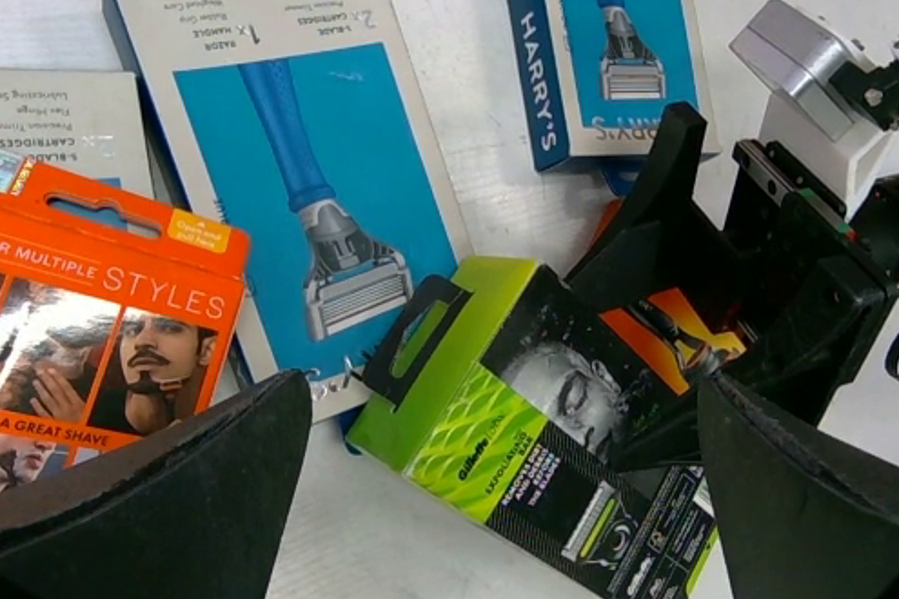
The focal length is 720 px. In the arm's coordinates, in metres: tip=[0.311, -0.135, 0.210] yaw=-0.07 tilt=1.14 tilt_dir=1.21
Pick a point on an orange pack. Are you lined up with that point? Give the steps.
Orange pack: pixel (95, 294)
Going straight down, the gripper lands at: (294, 404)
Error right in the image: about -0.078 m
Error up in the image: about 0.032 m
Image right, in the arm's axes = (cos(yaw), sin(yaw)) = (cos(-0.07), sin(-0.07)) = (0.998, -0.070)
Image up, in the arm's axes = (-sin(yaw), cos(yaw)) = (0.070, 0.998)
Move = error right * image right + error up * image up = -0.078 * (0.998, -0.070) + 0.032 * (0.070, 0.998) = (-0.076, 0.037) m
New position = tip + move = (0.311, -0.135) + (-0.076, 0.037) = (0.235, -0.098) m
Distance to move = sqrt((-0.076)^2 + 0.037^2) = 0.085 m
Lined up (within 0.02 m)? 0.085 >= 0.02, so no
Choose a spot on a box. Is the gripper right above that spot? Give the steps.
Box: pixel (273, 68)
Going straight down, the gripper lands at: (294, 404)
Error right in the image: about -0.026 m
Error up in the image: about 0.136 m
Image right, in the arm's axes = (cos(yaw), sin(yaw)) = (cos(-0.07), sin(-0.07)) = (0.998, -0.070)
Image up, in the arm's axes = (-sin(yaw), cos(yaw)) = (0.070, 0.998)
Move = error right * image right + error up * image up = -0.026 * (0.998, -0.070) + 0.136 * (0.070, 0.998) = (-0.016, 0.138) m
New position = tip + move = (0.311, -0.135) + (-0.016, 0.138) = (0.295, 0.003) m
Distance to move = sqrt((-0.016)^2 + 0.138^2) = 0.139 m
Lined up (within 0.02 m)? 0.139 >= 0.02, so no
